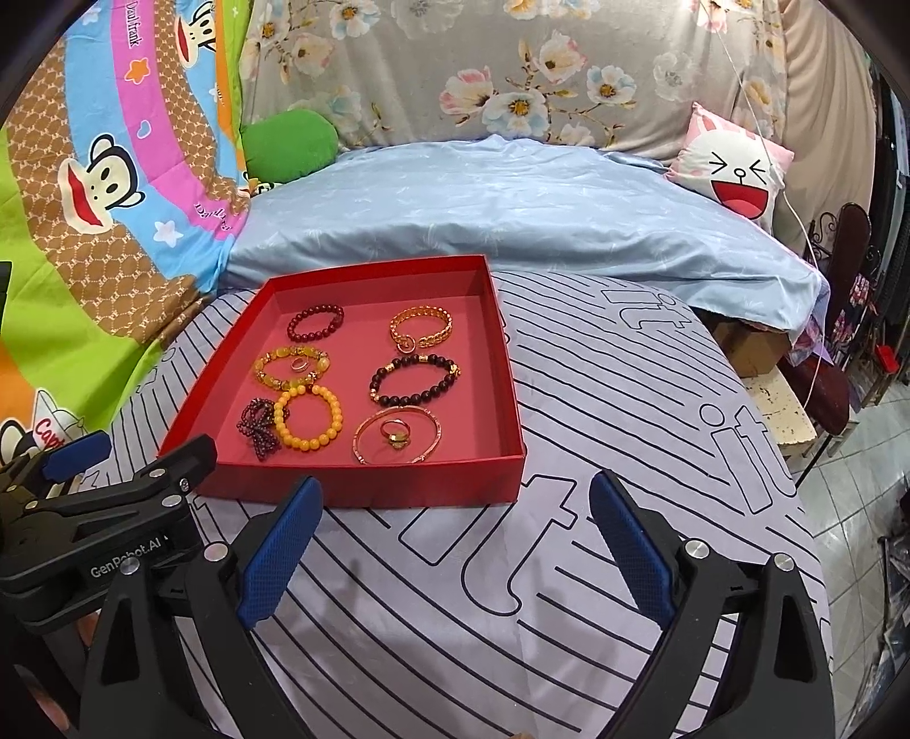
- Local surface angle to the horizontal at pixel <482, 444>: 2°
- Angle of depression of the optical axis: 43°
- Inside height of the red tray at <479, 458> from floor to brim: 5.0 centimetres
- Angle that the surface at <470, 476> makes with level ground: 90°
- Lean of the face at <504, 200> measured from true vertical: 88°
